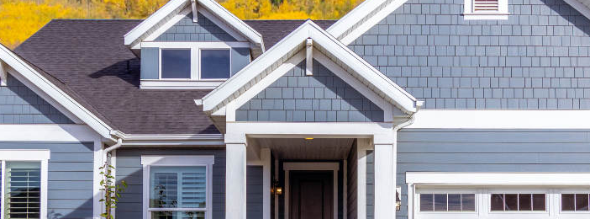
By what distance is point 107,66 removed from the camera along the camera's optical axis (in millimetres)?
18185

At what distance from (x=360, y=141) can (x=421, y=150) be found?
1081mm

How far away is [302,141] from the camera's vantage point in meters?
13.3

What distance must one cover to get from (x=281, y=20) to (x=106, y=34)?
3629 millimetres

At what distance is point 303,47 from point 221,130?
174cm

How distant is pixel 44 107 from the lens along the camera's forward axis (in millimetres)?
14059

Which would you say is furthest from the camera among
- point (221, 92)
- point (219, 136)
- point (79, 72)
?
point (79, 72)

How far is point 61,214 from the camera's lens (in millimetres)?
14044

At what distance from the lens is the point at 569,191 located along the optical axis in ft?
45.0

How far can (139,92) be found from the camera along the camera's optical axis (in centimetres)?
1699

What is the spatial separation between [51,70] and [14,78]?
4021 mm

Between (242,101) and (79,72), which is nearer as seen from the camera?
(242,101)

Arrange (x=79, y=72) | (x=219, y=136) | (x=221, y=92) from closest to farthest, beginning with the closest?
(x=221, y=92) → (x=219, y=136) → (x=79, y=72)

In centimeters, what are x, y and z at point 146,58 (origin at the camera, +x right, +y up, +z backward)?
(-263, 90, -1720)

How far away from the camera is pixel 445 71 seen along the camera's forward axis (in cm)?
1367

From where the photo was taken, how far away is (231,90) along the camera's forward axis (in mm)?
12046

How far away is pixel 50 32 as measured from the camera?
20.1 metres

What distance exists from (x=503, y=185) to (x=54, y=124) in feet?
21.3

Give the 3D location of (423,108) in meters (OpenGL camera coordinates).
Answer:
(1.81, 0.02, -13.62)

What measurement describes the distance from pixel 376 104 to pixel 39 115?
16.8 ft

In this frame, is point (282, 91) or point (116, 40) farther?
point (116, 40)

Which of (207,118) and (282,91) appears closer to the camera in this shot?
(282,91)

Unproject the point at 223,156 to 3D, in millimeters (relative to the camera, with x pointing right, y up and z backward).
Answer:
(-1093, -718, -14903)
